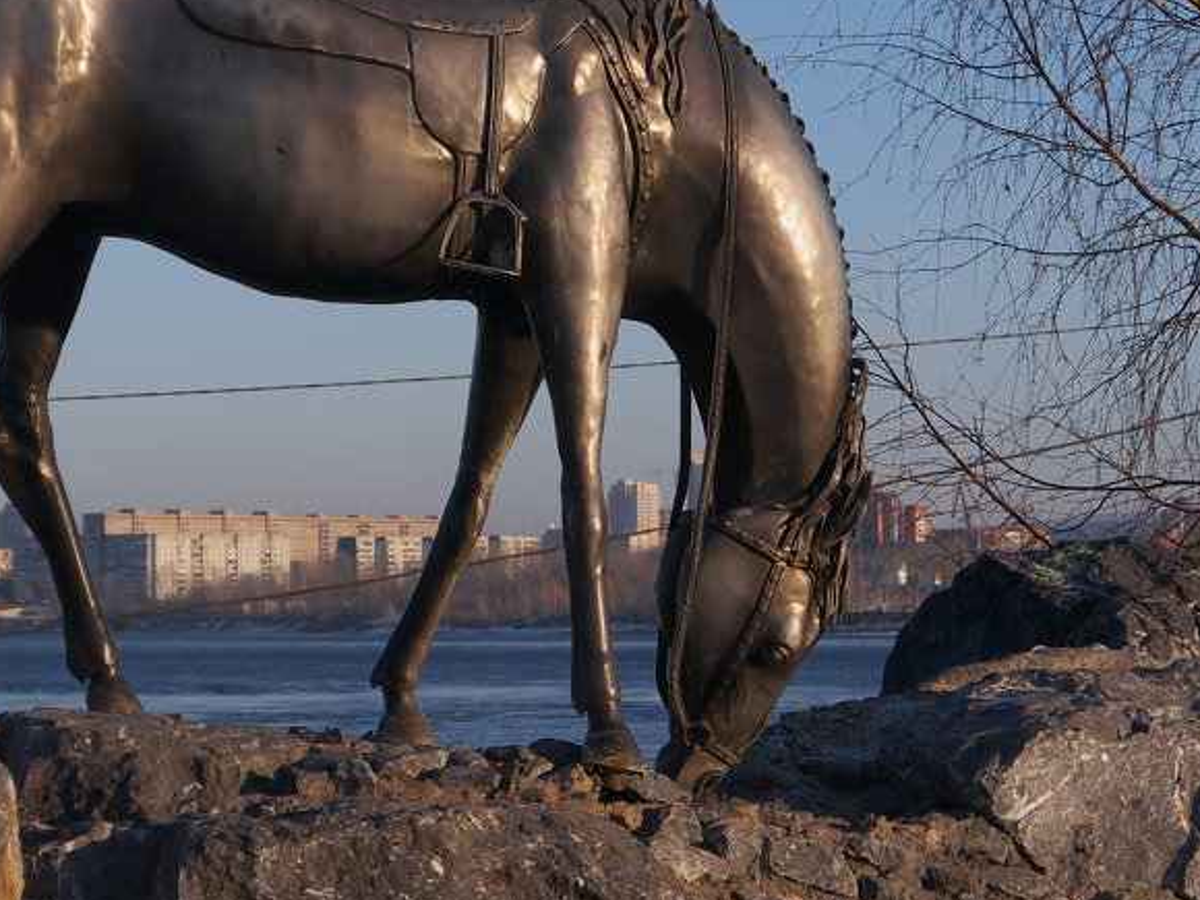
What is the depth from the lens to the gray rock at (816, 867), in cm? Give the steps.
Edge pixels: (765, 847), (857, 878)
Actual span across the line of sight: about 20.4 cm
Span in the image = sqrt((857 - 765)^2 + (878 - 847)^2) = 97 px
Focal length: about 2240 px
Distance = focal length * actual span / span in the image = 2240 * 20.4 / 97 = 471.1 cm
